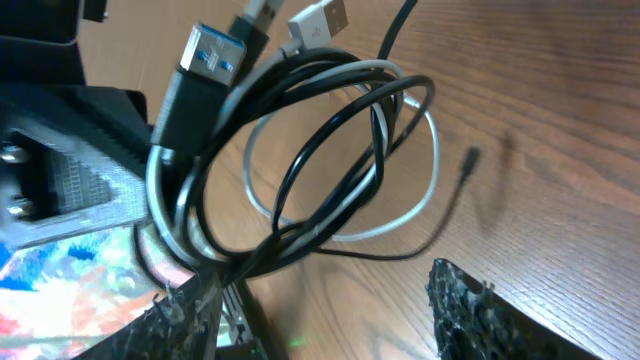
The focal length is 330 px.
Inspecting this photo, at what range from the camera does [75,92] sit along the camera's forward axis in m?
0.14

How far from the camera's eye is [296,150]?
0.55 meters

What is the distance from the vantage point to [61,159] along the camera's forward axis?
0.12 m

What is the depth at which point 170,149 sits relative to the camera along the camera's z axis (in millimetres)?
118

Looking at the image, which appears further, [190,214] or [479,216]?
[479,216]

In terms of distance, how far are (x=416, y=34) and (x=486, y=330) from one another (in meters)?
0.37

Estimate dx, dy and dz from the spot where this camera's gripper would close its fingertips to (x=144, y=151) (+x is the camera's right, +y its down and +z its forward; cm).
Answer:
(-6.5, -4.5, 2.7)

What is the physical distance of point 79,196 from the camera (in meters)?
0.12

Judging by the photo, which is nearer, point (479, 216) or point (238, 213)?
point (479, 216)

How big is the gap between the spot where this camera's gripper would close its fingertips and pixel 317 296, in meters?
0.37

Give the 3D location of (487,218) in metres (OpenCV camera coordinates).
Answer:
(0.143, 0.034, 0.271)

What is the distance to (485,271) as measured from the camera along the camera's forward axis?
0.27 metres

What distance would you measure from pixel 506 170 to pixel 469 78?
9.8cm

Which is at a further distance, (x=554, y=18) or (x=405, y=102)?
(x=405, y=102)

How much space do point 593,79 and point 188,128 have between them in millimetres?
270

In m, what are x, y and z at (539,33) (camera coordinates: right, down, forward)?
(0.180, -0.118, 0.260)

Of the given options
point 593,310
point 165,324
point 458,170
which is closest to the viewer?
point 165,324

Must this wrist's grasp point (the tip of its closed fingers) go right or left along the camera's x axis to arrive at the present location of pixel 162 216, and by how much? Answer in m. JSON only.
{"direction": "left", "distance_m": 0.054}

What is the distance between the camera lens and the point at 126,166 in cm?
11.3

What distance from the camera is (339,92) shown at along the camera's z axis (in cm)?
47.5

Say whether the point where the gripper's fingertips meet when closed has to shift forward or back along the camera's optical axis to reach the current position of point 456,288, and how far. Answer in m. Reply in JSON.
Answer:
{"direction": "back", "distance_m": 0.018}

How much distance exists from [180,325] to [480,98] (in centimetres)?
30.4

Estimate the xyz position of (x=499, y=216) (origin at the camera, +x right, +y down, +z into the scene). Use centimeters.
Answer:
(14.9, 3.1, 26.3)

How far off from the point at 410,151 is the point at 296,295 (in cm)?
27.6

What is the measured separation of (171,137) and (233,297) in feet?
1.82

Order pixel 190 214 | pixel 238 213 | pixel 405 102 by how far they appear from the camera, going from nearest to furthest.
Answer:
pixel 190 214, pixel 405 102, pixel 238 213

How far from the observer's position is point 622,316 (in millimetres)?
196
